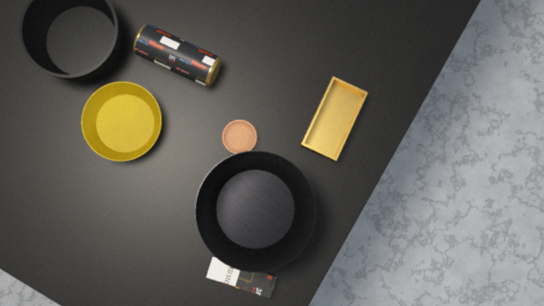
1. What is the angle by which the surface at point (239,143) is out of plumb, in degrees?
Roughly 89 degrees
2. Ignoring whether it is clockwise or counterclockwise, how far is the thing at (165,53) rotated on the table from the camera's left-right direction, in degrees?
Roughly 25 degrees
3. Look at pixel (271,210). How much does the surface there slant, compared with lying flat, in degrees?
Roughly 0 degrees
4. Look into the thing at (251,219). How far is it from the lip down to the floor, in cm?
Roughly 12 cm
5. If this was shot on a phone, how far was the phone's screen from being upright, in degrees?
Roughly 85 degrees
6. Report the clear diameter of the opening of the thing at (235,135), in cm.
Roughly 5 cm
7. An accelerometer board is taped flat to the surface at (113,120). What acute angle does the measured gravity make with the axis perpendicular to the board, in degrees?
Roughly 0 degrees
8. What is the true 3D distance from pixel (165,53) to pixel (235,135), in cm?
Roughly 17 cm
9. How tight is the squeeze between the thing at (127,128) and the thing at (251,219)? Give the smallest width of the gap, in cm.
Roughly 11 cm
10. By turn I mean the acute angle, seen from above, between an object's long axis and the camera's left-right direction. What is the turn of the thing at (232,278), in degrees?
Roughly 18 degrees
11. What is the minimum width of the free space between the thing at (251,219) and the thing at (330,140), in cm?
Roughly 5 cm
